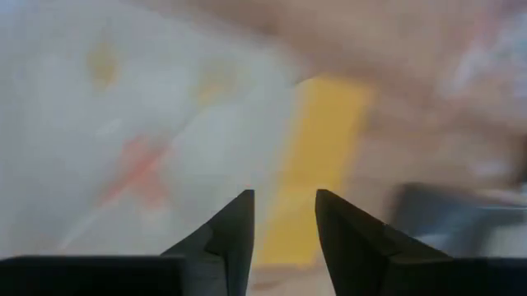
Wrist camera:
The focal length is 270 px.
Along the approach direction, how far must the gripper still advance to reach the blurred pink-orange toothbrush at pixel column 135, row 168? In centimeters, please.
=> Still 8.1 cm.
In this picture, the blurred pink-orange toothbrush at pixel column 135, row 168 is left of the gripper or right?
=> Hmm, left.
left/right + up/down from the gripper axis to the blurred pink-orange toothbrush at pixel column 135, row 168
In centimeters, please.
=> Shift 10.5 cm to the left and 2.3 cm down.
